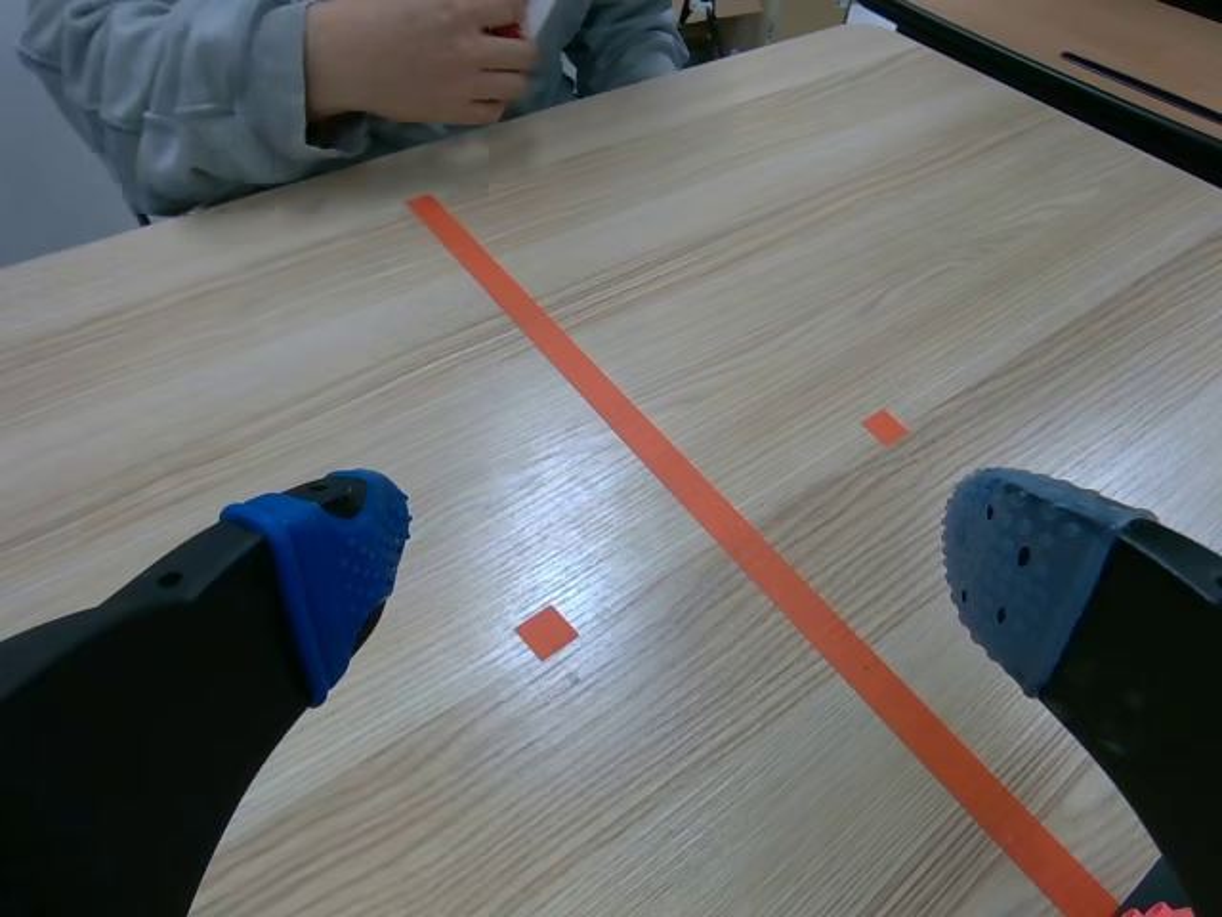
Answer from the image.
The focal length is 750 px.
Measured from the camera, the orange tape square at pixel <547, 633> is 326 mm away.
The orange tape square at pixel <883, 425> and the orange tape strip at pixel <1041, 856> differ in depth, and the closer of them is the orange tape strip.
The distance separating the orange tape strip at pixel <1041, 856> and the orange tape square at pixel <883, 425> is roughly 211 mm.
